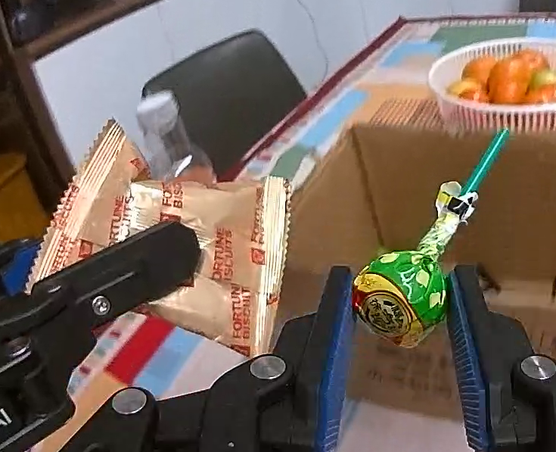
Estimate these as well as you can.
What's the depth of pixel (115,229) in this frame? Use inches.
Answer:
6.0 in.
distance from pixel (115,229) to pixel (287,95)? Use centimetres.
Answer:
93.6 cm.
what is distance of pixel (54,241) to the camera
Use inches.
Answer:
5.6 in.
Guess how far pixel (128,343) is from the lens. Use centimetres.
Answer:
45.6 cm.
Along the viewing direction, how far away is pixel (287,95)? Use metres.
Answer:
1.038 m.
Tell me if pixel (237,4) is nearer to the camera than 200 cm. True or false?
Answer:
True.
